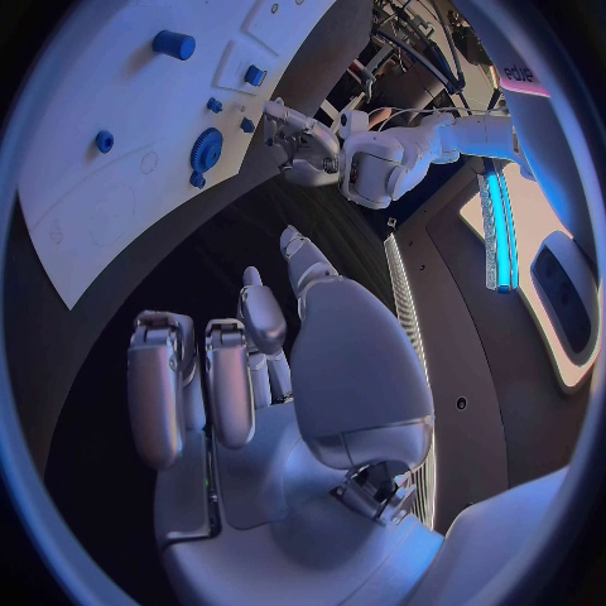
Of point (240, 174) and point (187, 153), the one with the larger depth is point (240, 174).
Of point (368, 220) and point (366, 255), the lower depth value goes to point (366, 255).
The range from the camera to point (361, 270) is one hundred sixty-three centimetres.
The estimated depth of point (371, 241) from the camera is two hundred forty-seven centimetres.
The z-distance from the camera to point (386, 250) is two hundred seventy-one centimetres.
